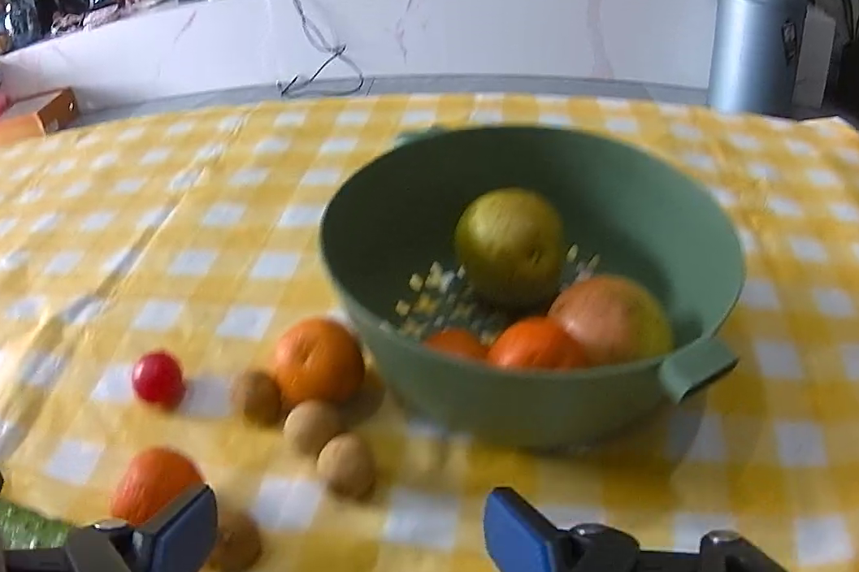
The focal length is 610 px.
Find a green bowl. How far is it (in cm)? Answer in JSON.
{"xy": [511, 404], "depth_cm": 21.7}
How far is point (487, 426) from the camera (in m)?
0.240
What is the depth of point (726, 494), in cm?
23.3
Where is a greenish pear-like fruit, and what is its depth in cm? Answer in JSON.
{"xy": [510, 249], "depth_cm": 29.1}
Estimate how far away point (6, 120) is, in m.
1.782
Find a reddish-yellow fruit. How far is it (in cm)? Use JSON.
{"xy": [610, 319], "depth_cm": 24.1}
